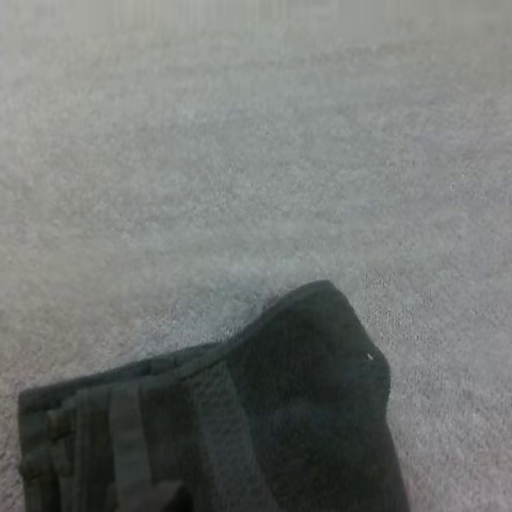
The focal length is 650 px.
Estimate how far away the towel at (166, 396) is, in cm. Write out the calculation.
Real span ≈ 21.9 cm
Endpoints: (19, 396), (388, 396)
Apparent span = 388 − 19 = 369 px
Distance = focal length × real span ÷ apparent span = 650 × 21.9 ÷ 369 = 38.6 cm
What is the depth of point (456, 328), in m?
0.418
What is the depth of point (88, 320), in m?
0.416
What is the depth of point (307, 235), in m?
0.449
